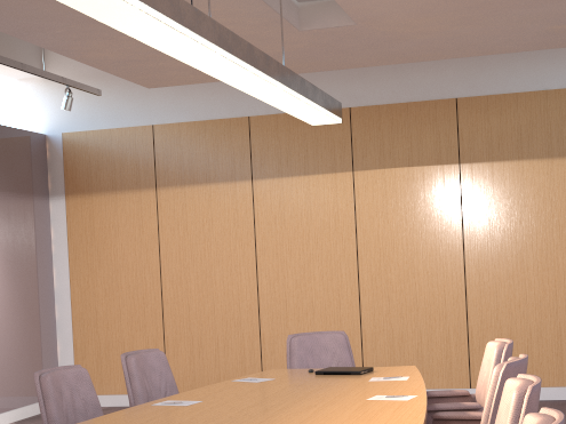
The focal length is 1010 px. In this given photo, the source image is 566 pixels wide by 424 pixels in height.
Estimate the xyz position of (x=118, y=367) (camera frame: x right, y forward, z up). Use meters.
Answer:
(-1.80, 11.06, -1.70)

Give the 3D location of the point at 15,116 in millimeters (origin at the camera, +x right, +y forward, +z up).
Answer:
(-2975, 11430, 1062)

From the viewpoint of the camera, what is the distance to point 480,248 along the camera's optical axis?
1006cm

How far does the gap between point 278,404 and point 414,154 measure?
5.41 m

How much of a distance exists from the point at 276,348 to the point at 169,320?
122 centimetres

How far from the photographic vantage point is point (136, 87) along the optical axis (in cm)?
1111

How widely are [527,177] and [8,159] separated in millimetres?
5277

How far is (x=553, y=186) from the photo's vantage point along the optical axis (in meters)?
9.89

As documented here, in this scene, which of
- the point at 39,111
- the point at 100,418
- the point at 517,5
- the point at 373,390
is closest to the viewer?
the point at 100,418

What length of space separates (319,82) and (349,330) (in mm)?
2580

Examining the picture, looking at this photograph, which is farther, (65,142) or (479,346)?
(65,142)

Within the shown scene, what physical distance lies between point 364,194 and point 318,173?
53cm

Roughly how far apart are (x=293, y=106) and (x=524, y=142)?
4624mm

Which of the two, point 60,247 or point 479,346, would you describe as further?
point 60,247

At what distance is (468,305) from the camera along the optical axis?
33.1 ft

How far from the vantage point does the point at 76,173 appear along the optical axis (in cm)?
1126

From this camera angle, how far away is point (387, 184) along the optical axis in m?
10.3

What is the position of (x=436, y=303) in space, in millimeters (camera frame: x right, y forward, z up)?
(1545, 10162, -923)

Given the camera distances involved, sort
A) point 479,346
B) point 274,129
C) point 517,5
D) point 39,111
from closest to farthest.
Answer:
1. point 517,5
2. point 479,346
3. point 274,129
4. point 39,111

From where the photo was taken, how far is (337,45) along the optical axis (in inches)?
302

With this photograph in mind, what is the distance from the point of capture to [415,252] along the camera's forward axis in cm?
1023

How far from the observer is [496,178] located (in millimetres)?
10047

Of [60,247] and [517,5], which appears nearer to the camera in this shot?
[517,5]
